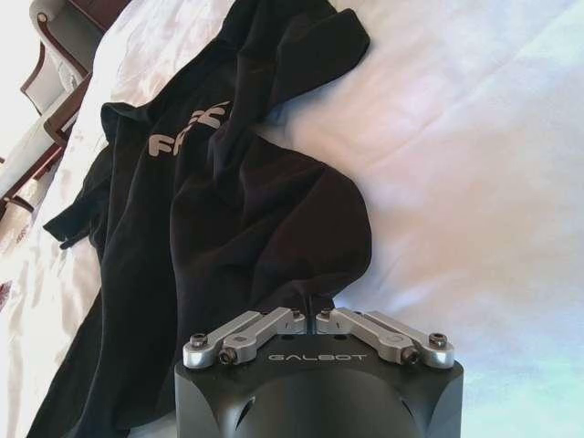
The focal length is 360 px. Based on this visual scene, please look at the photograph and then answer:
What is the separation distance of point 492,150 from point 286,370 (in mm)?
192

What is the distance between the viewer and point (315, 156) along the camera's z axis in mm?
321

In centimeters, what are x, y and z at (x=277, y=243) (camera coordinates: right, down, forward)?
(-0.7, 1.6, 26.0)

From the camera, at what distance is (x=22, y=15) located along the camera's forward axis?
2.933 meters

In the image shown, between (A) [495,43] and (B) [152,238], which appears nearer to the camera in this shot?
(A) [495,43]

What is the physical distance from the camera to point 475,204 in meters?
0.213

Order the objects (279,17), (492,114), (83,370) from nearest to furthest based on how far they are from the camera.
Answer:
(492,114)
(83,370)
(279,17)

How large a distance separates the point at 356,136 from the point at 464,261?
141 millimetres

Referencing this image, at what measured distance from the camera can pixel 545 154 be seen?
201mm

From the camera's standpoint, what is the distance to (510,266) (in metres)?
0.187

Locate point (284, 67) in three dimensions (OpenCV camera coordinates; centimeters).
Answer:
(-0.3, -15.3, 35.4)

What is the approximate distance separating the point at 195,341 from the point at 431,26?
1.000ft

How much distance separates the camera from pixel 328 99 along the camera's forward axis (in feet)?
1.107

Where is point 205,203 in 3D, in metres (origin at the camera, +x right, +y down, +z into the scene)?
(-0.078, -0.018, 0.346)

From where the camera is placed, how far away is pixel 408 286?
21.4 cm

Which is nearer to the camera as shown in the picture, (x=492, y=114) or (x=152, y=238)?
(x=492, y=114)

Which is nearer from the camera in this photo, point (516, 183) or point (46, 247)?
point (516, 183)

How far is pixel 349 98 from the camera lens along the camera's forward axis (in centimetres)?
32.1

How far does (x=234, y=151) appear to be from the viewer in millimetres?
347

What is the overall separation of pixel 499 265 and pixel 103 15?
3.247 m

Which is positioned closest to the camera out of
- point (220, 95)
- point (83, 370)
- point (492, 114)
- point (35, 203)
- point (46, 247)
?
point (492, 114)

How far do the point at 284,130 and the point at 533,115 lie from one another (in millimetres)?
214

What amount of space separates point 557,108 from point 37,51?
4.025 m
